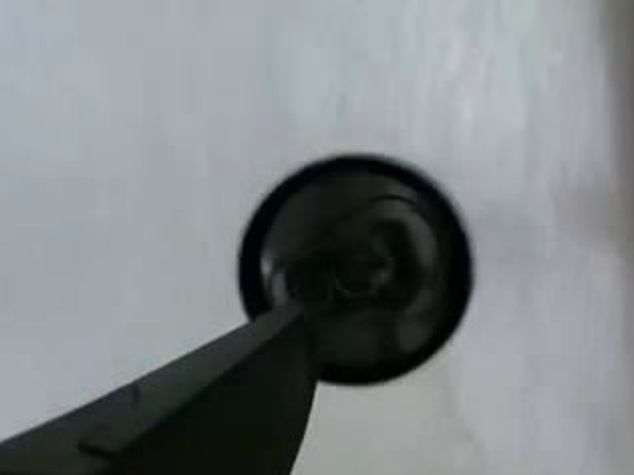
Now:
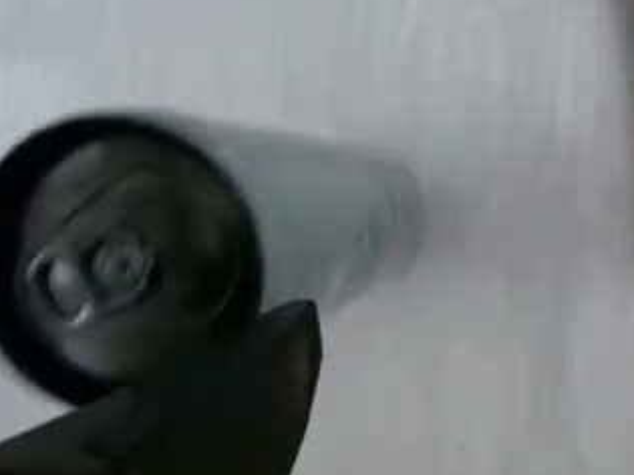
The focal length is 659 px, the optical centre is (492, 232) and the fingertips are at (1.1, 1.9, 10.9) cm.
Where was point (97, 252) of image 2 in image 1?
[339, 259]
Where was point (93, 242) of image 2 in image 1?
[337, 251]
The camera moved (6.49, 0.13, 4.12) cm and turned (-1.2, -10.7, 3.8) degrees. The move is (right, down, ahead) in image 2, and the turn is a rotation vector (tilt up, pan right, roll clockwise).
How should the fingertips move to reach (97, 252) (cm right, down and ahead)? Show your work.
In image 1: (339, 259)
Lens distortion: small
With the camera's turn undone = (339, 259) rotated by (1.2, 10.7, -3.8) degrees = (466, 250)
Shift in x = 466 - 97 = 369 px
Pixels from centre = 466 - 492 = -26 px
Depth = (focal length * move right - pixels from centre * move ahead) / shift = (659 * 6.49 - (-26) * 4.12) / 369 = (4276.91 - (-107.12)) / 369 = 4384.03 / 369 = 11.9 cm
Right of the camera = (x - centre x) * depth / focal length = (97 - 492) * 11.9 / 659 = -7.1 cm
Down from the camera = (y - centre y) * depth / focal length = (252 - 232) * 11.9 / 659 = 0.4 cm
Offset = (right, down, depth) - fingertips = (-7.1, 0.4, 11.9) - (1.1, 1.9, 10.9) = (-8.2, -1.5, 1.0) cm
Between the fingers? no
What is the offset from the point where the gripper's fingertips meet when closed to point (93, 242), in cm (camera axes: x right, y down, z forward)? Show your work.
In image 1: (337, 251)
Lens distortion: small
With the camera's turn undone = (337, 251) rotated by (1.2, 10.7, -3.8) degrees = (464, 243)
Shift in x = 464 - 93 = 371 px
Pixels from centre = 464 - 492 = -28 px
Depth = (focal length * move right - pixels from centre * move ahead) / shift = (659 * 6.49 - (-28) * 4.12) / 371 = (4276.91 - (-115.36)) / 371 = 4392.27 / 371 = 11.8 cm
Right of the camera = (x - centre x) * depth / focal length = (93 - 492) * 11.8 / 659 = -7.1 cm
Down from the camera = (y - centre y) * depth / focal length = (242 - 232) * 11.8 / 659 = 0.2 cm
Offset = (right, down, depth) - fingertips = (-7.1, 0.2, 11.8) - (1.1, 1.9, 10.9) = (-8.2, -1.7, 0.9) cm
Between the fingers? no
